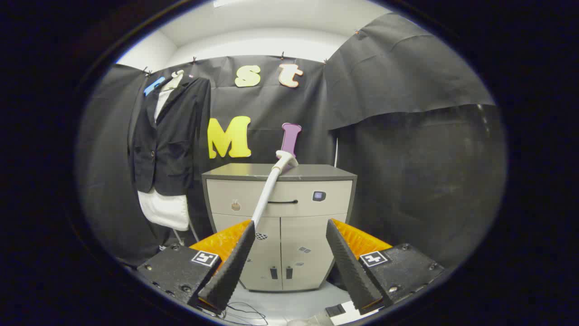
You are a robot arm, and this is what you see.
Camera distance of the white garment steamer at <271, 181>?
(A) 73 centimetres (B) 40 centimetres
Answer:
B
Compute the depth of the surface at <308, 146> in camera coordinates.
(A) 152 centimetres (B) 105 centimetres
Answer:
B
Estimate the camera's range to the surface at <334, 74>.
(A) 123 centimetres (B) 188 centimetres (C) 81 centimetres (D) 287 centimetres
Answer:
C
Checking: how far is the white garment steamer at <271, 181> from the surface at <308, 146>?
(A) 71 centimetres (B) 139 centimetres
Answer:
A
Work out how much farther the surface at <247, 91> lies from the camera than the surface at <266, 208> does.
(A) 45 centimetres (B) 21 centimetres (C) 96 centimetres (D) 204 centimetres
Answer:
A
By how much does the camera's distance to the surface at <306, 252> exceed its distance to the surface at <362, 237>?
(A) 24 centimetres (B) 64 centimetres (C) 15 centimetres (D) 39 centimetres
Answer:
D
